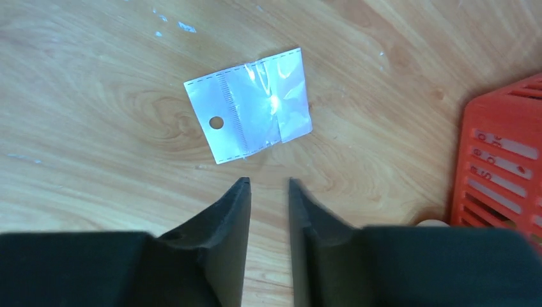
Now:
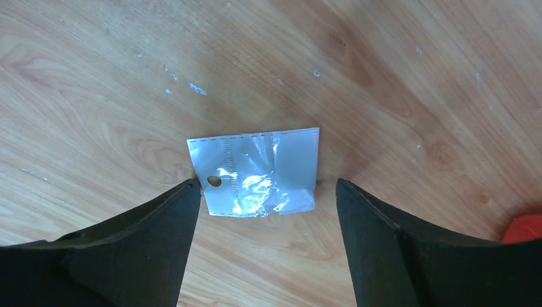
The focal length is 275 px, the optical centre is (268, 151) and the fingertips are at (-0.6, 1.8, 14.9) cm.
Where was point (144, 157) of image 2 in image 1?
[143, 111]
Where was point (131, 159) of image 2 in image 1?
[130, 117]
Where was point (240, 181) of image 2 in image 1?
[242, 117]
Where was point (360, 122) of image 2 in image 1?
[331, 38]
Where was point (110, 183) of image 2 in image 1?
[111, 151]
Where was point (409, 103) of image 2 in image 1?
[366, 14]
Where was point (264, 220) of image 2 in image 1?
[268, 158]
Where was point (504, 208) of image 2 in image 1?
[455, 100]
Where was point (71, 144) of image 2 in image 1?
[64, 112]
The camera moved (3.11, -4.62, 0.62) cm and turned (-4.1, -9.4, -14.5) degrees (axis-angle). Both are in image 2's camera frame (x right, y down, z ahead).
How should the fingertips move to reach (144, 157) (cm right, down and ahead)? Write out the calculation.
Same point in image 1: (143, 111)
Lens distortion: small
Corrected for the turn = (143, 111) rotated by (4.1, 9.4, 14.5) degrees = (208, 70)
Parallax in y = 70 - 157 = -87 px
Pixels from centre = 70 - 151 = -81 px
Depth = (focal length × move down - pixels from centre × move ahead) / parallax = (275 × (-4.62) - (-81) × 0.62) / (-87) = (-1270.5 - (-50.22)) / (-87) = -1220.28 / (-87) = 14.0 cm
Right of the camera = (x - centre x) × depth / focal length = (144 - 268) × 14.0 / 275 = -6.3 cm
Down from the camera = (y - centre y) × depth / focal length = (157 - 151) × 14.0 / 275 = 0.3 cm
Offset = (right, down, depth) - fingertips = (-6.3, 0.3, 14.0) - (-0.6, 1.8, 14.9) = (-5.7, -1.5, -0.9) cm
Between the fingers? no
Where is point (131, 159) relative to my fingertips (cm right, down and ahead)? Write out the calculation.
Same point in image 1: (130, 117)
Lens distortion: small
Corrected for the turn = (130, 117) rotated by (4.1, 9.4, 14.5) degrees = (195, 73)
Parallax in y = 73 - 159 = -86 px
Pixels from centre = 73 - 151 = -78 px
Depth = (focal length × move down - pixels from centre × move ahead) / parallax = (275 × (-4.62) - (-78) × 0.62) / (-86) = (-1270.5 - (-48.36)) / (-86) = -1222.14 / (-86) = 14.2 cm
Right of the camera = (x - centre x) × depth / focal length = (131 - 268) × 14.2 / 275 = -7.1 cm
Down from the camera = (y - centre y) × depth / focal length = (159 - 151) × 14.2 / 275 = 0.4 cm
Offset = (right, down, depth) - fingertips = (-7.1, 0.4, 14.2) - (-0.6, 1.8, 14.9) = (-6.5, -1.4, -0.7) cm
Between the fingers? no
